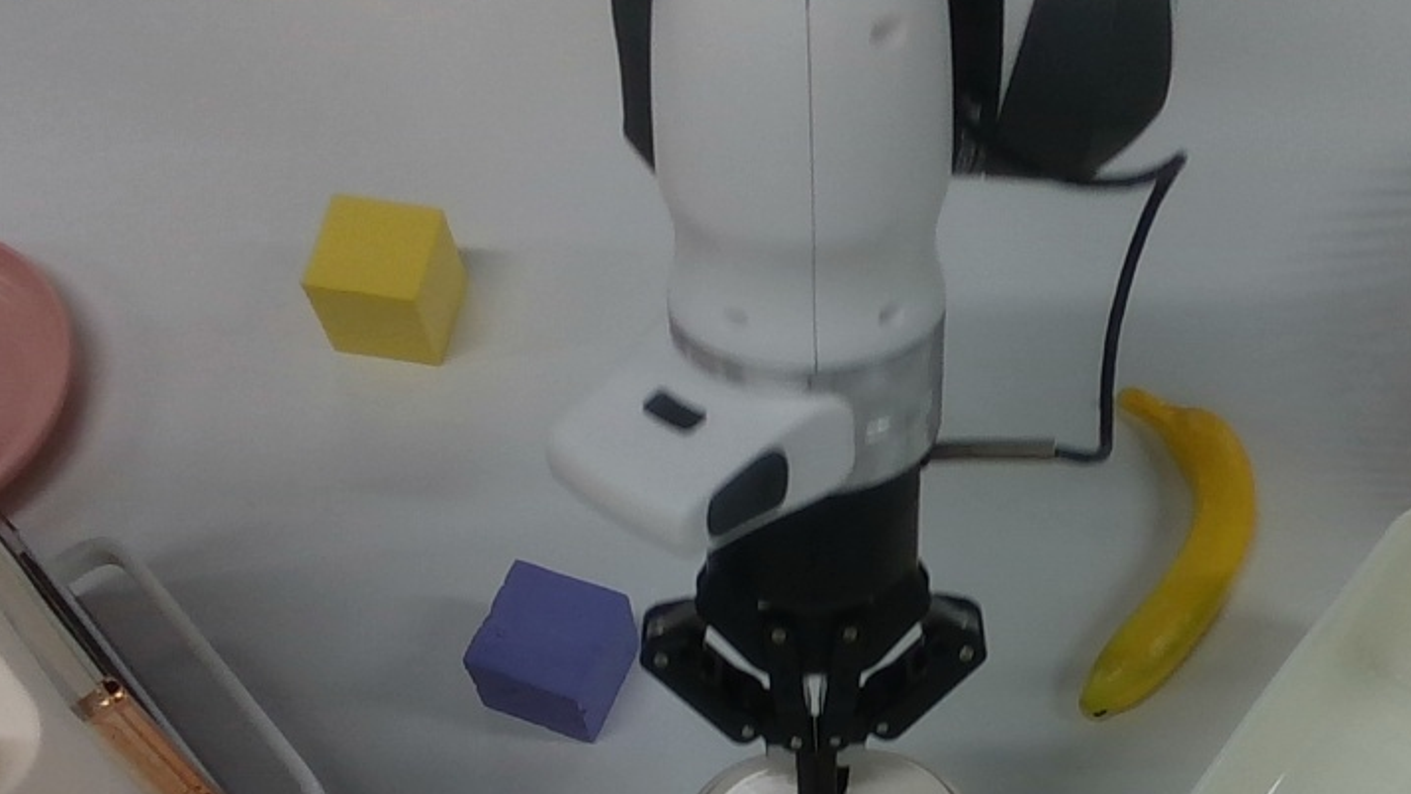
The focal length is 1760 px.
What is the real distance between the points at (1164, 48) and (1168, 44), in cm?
0.2
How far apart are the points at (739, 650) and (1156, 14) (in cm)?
25.9
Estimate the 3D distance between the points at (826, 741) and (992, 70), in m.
0.254
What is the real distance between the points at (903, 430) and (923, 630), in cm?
11.2
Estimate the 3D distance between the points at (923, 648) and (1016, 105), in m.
0.196
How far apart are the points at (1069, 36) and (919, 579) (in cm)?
19.0
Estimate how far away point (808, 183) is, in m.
0.481
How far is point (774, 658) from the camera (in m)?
0.629
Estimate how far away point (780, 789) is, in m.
0.692
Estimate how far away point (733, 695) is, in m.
0.673
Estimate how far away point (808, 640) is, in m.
0.635
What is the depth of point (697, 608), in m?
0.625
